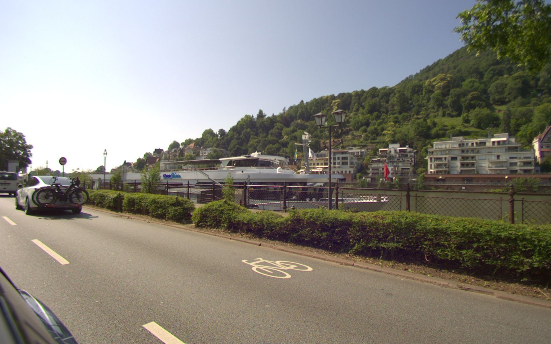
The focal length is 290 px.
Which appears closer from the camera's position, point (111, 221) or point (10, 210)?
point (111, 221)

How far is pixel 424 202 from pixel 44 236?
10.5 m

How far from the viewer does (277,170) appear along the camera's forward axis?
28808mm

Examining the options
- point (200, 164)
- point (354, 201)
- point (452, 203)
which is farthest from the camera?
point (200, 164)

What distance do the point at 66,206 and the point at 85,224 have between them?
206 centimetres

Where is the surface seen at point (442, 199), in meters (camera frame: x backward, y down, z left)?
(-8.34, 0.80, -5.00)

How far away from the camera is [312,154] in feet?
93.9

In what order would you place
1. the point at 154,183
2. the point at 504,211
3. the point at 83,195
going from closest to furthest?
1. the point at 504,211
2. the point at 83,195
3. the point at 154,183

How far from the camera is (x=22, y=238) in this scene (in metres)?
6.87

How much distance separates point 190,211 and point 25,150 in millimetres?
93568

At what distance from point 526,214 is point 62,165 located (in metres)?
26.2

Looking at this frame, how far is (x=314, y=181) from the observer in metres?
25.0

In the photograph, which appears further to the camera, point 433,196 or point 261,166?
point 261,166

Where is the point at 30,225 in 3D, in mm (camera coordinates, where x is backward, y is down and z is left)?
(-9069, 1664, 7621)

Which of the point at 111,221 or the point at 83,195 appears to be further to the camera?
the point at 83,195

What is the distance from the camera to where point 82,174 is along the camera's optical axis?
32025 mm

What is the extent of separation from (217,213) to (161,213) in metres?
3.49

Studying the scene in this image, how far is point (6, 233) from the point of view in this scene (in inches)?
303

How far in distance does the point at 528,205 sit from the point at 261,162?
28887mm

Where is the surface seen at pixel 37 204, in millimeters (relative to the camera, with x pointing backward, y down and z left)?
(-10166, 1146, 8295)

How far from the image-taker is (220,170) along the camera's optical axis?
33.2m

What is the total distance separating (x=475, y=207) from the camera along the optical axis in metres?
7.78

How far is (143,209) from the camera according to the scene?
11786mm
